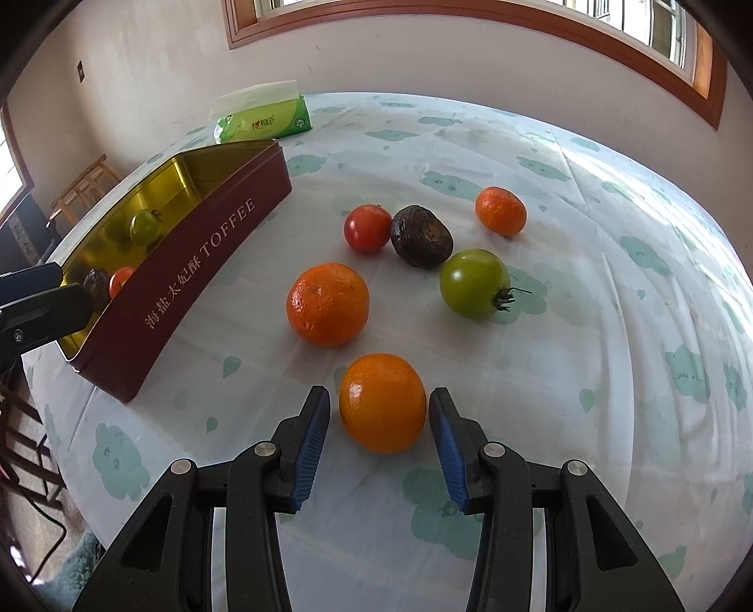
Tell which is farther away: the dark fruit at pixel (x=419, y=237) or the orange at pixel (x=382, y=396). dark fruit
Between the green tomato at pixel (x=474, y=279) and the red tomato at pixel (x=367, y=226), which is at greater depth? red tomato
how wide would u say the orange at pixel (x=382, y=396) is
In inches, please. 1.3
